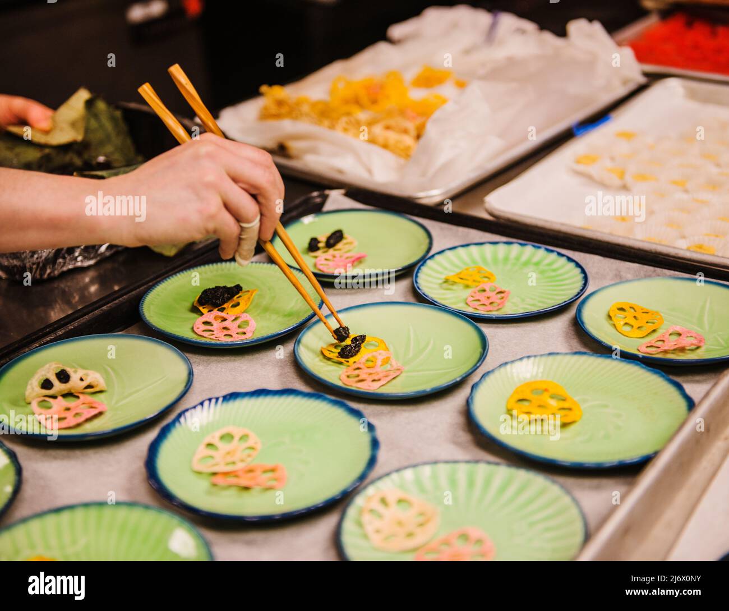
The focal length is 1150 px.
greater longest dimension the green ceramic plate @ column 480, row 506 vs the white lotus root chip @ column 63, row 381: The green ceramic plate.
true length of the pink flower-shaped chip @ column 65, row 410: 5.5 centimeters.
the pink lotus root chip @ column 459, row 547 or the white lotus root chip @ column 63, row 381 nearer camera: The pink lotus root chip.
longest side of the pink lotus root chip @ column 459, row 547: 5.1 centimeters.
